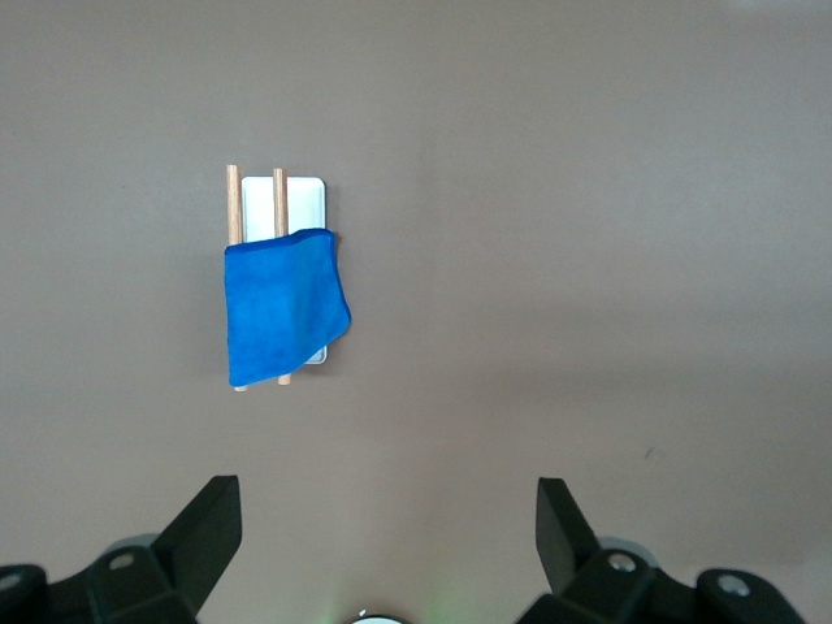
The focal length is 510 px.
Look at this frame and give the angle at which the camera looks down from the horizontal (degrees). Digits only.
83
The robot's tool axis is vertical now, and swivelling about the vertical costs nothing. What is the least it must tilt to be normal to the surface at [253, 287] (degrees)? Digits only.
27
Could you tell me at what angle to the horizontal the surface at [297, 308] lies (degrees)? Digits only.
70
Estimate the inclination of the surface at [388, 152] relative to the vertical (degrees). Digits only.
90
